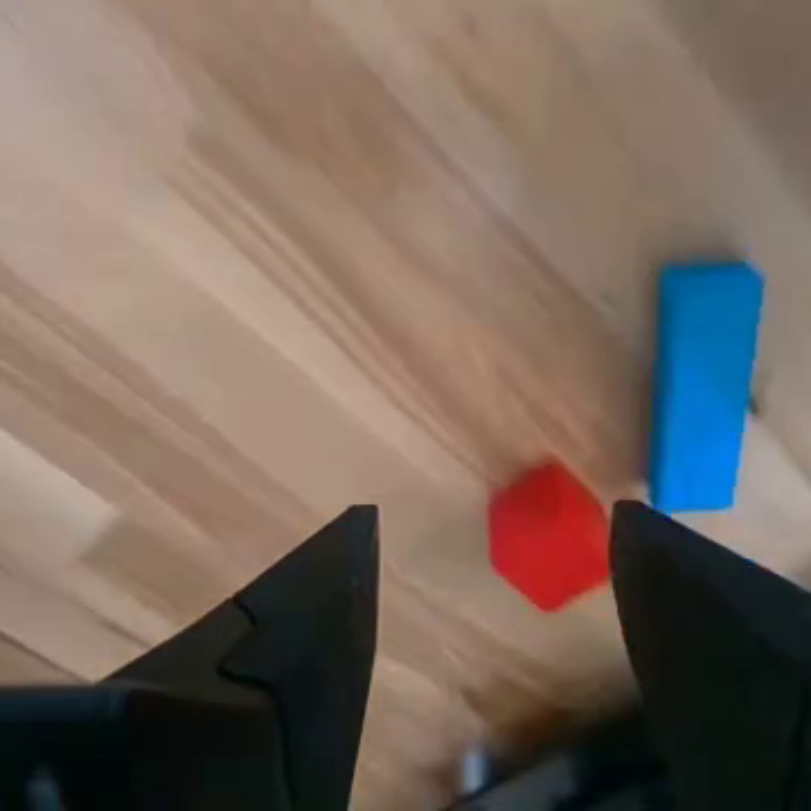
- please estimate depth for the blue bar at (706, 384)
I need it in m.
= 0.208
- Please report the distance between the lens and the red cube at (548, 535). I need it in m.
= 0.222
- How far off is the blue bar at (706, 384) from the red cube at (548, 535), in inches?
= 2.5
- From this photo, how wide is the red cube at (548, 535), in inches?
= 1.7
